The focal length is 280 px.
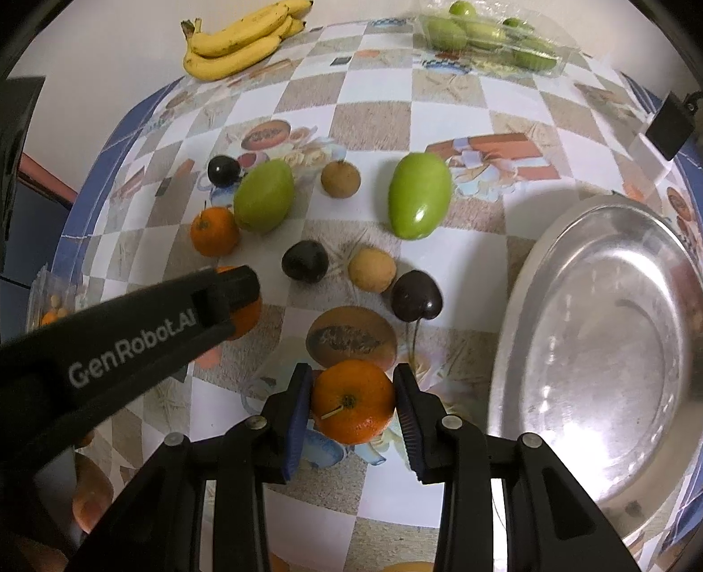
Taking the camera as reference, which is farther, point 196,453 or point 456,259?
point 456,259

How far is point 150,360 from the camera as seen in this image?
38 mm

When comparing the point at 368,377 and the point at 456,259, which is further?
the point at 456,259

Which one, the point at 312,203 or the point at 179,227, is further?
the point at 179,227

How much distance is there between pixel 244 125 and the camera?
23.1cm

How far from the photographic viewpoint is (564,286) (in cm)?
12.9

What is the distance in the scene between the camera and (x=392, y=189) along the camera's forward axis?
142 mm

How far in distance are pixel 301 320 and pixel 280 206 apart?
7.3cm

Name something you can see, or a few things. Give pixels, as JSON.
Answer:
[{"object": "steel plate", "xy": [598, 351]}]

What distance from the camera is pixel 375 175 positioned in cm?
17.9

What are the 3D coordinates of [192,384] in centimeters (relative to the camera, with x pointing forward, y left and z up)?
(16.6, 11.5, -7.0)

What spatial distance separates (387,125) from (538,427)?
23.2 centimetres

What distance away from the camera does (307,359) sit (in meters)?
0.154

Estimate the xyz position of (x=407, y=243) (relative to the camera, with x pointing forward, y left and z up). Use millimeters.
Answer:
(161, -33, 25)

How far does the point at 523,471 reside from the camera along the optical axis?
51 millimetres

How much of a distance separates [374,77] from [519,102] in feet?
0.456

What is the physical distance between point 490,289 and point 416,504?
13.2cm

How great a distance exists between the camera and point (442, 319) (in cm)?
14.5
